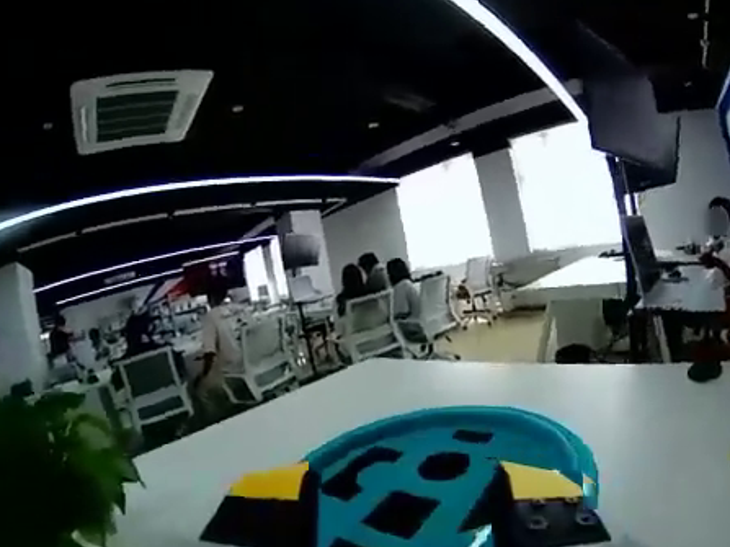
> Quick one: depth of the ceiling air-conditioning vent @ 139,106?
a) 3.98 m
b) 5.99 m
c) 1.75 m
d) 2.64 m
c)
> Quick one: depth of the spot at 528,196?
a) 4.48 m
b) 6.91 m
c) 2.91 m
d) 10.64 m
a)
> Quick one: depth of the spot at 433,155?
a) 7.97 m
b) 5.30 m
b)
> Quick one: depth of the spot at 627,142?
a) 0.68 m
b) 0.31 m
c) 1.48 m
d) 3.21 m
a)
> Quick one: depth of the spot at 471,312?
a) 15.72 m
b) 6.77 m
c) 4.44 m
d) 10.32 m
c)
